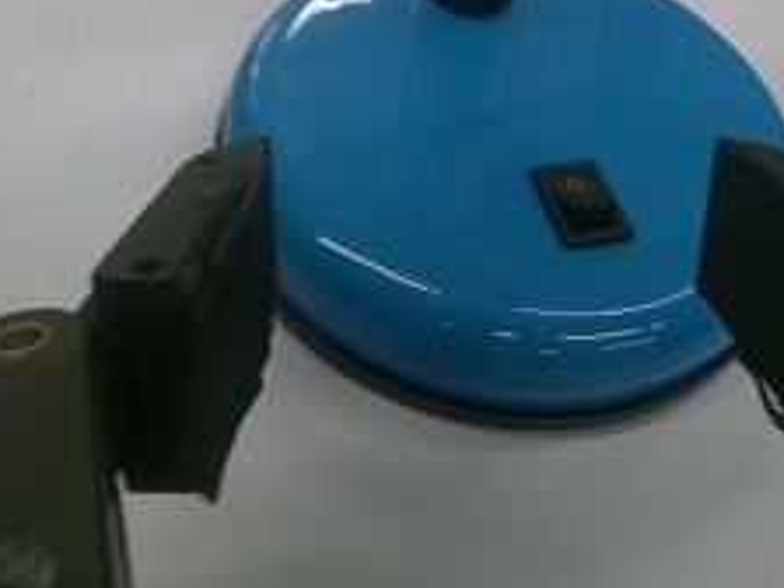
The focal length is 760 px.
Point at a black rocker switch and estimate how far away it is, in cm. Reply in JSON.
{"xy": [586, 211], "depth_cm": 15.3}
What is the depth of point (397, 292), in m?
0.14
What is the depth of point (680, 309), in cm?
14.8
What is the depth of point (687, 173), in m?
0.17
